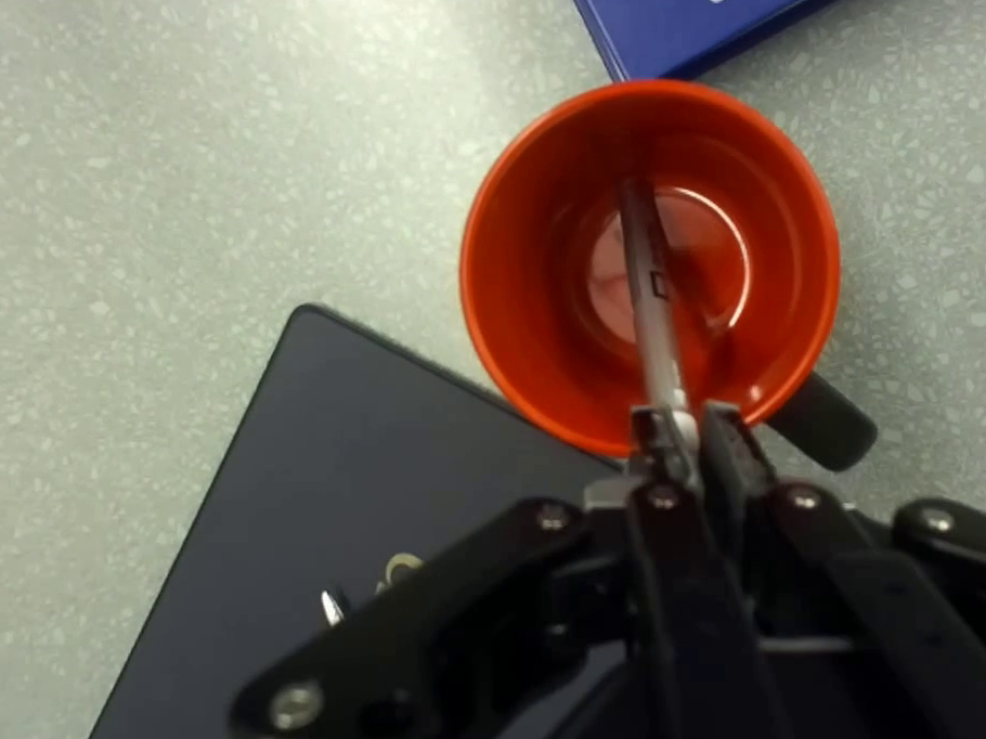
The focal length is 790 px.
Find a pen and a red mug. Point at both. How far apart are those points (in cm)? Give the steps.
Pen: at (648, 284), depth: about 20.2 cm
Red mug: at (518, 328), depth: about 21.6 cm
Difference in the image plane: about 3.5 cm
Depth difference = 21.6 - 20.2 = 1.4 cm
Total distance = sqrt(difference in the image plane^2 + depth difference^2) = sqrt(3.5^2 + 1.4^2) = 3.8 cm
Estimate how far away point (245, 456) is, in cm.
29.6
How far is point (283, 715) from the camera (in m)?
0.08
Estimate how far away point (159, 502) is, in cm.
31.9
